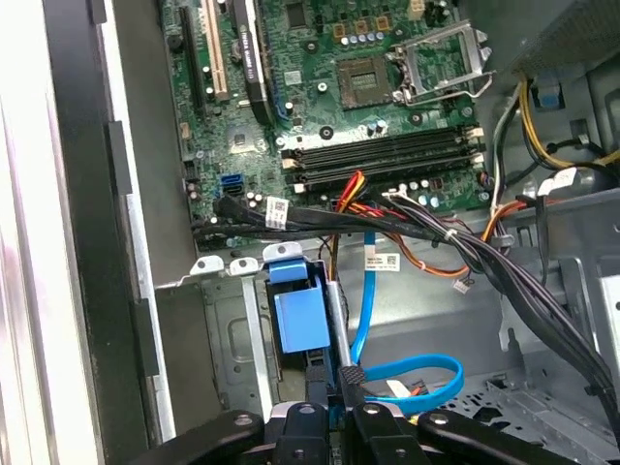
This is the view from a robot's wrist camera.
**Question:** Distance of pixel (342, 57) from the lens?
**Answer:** 320 mm

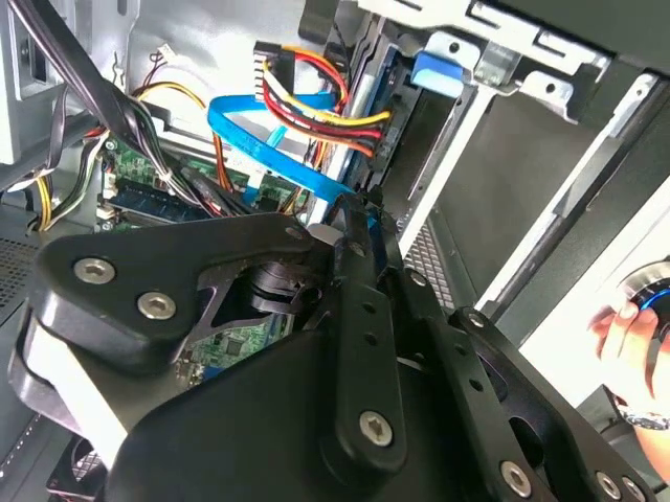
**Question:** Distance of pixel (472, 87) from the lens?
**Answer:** 143 mm

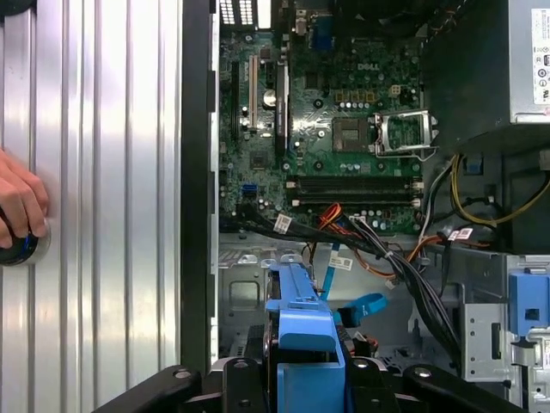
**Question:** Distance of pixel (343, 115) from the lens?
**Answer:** 411 mm

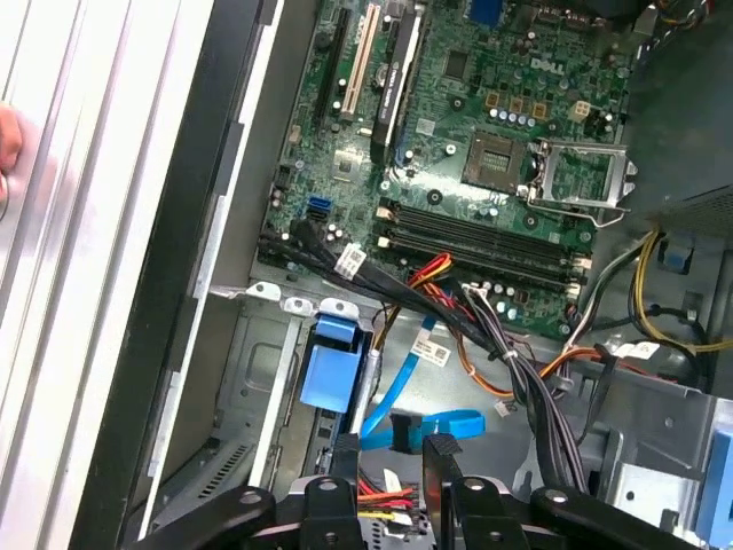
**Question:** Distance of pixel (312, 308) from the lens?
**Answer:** 200 mm

